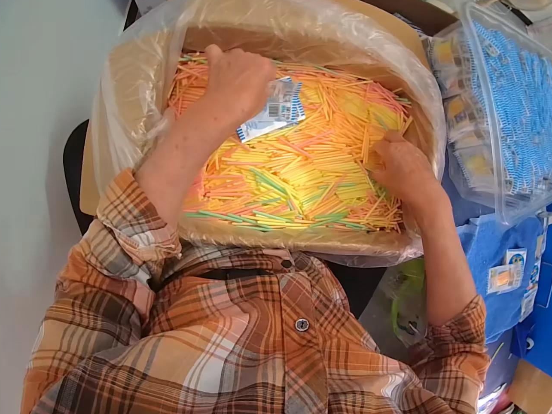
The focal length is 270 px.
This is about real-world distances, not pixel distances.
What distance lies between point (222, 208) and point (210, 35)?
233mm

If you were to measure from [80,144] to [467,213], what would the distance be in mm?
657

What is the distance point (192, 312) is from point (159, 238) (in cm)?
7.8

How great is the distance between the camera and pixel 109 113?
26.1cm

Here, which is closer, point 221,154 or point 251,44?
point 251,44

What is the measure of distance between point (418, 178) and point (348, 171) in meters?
0.123

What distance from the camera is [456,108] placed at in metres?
0.319

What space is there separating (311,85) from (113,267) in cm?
36.1

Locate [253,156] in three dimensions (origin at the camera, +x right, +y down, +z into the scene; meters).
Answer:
(-0.032, -0.072, 0.371)

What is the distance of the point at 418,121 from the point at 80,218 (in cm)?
54.0

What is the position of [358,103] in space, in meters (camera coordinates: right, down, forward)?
(0.133, -0.175, 0.401)

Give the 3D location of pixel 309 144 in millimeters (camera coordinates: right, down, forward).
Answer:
(48, -92, 380)

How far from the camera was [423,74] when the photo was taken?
0.293 metres

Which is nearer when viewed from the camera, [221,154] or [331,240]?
[331,240]

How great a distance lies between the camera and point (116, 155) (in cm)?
26.1

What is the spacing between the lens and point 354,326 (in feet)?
0.840

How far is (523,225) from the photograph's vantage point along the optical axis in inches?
15.96

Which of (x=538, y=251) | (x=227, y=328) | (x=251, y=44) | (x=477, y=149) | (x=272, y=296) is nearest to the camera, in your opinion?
(x=227, y=328)

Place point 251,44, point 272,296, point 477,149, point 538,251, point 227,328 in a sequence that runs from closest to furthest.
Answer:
point 227,328 → point 272,296 → point 251,44 → point 477,149 → point 538,251

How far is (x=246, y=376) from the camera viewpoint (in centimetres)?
15.8

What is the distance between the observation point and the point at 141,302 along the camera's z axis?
0.203 meters

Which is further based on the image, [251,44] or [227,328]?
[251,44]

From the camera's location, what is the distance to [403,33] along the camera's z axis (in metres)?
0.311
